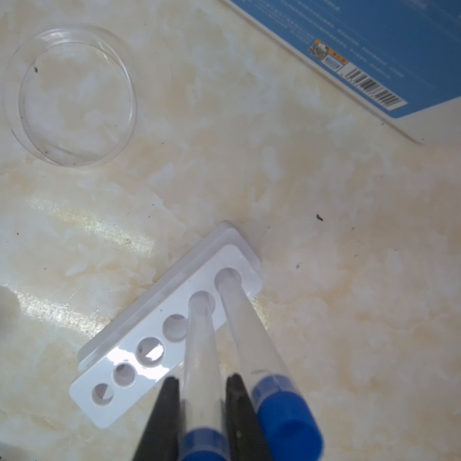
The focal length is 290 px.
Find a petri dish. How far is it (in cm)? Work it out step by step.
Location: (69, 103)
Opposite edges: (4, 106), (134, 90)
Size in pixels = √((134 − 4)² + (106 − 90)²) = 131 px
True size ≈ 9.9 cm
Depth = focal length × true size ÷ size in pixels = 290 × 9.9 ÷ 131 = 21.9 cm
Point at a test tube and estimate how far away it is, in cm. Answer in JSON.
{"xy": [284, 415], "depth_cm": 7.3}
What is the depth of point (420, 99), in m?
0.185
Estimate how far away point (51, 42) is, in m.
0.218
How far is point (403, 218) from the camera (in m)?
0.242
